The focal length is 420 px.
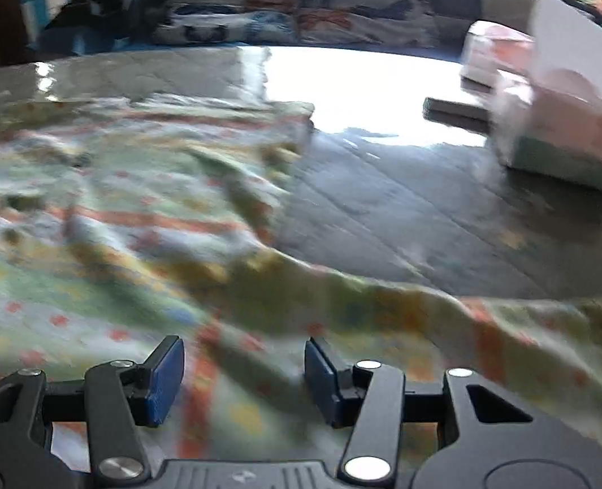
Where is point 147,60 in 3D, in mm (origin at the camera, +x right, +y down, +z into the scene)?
(-192, -239, 478)

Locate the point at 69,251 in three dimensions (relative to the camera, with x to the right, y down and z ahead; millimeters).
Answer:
(-134, 4, 218)

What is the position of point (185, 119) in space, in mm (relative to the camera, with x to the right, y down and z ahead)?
(-96, -107, 336)

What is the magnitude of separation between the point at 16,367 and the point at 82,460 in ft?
0.20

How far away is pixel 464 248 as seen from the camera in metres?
0.24

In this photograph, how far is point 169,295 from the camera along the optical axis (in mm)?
193

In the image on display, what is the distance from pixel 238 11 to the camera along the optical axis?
1.59 meters

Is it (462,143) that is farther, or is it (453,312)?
(462,143)

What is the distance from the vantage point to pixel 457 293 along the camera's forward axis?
0.21 m

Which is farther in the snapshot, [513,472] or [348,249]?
[348,249]

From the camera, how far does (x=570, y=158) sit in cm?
28.0

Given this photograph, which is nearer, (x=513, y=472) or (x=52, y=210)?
(x=513, y=472)

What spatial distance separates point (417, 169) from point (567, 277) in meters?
0.13

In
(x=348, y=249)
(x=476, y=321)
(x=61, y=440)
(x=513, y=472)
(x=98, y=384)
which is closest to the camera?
(x=513, y=472)

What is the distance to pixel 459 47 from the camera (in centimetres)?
163.5

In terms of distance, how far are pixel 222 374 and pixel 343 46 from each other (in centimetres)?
160.8

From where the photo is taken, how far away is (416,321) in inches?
7.45

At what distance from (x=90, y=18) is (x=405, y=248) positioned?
1.52m

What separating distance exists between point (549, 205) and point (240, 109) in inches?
10.40

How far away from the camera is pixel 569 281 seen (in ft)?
0.73

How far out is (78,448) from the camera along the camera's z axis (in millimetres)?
133

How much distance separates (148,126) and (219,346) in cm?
23.0

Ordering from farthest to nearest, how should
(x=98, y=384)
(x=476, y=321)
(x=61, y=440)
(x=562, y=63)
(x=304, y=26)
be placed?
(x=304, y=26) → (x=562, y=63) → (x=476, y=321) → (x=61, y=440) → (x=98, y=384)
